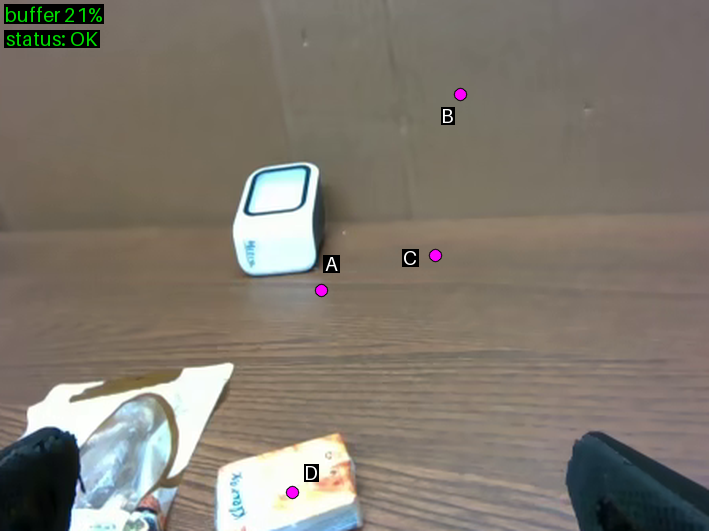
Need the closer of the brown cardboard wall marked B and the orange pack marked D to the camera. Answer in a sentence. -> Of the orange pack marked D and the brown cardboard wall marked B, the one nearer the lens is the orange pack.
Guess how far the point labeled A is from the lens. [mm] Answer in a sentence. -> The scene depth at the point labeled A is 530 millimeters.
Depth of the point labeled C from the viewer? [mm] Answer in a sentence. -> Relative to the camera, the point labeled C sits at a depth of 562 millimeters.
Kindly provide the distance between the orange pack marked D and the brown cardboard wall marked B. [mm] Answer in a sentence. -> The actual distance between the orange pack marked D and the brown cardboard wall marked B is close to 454 millimeters.
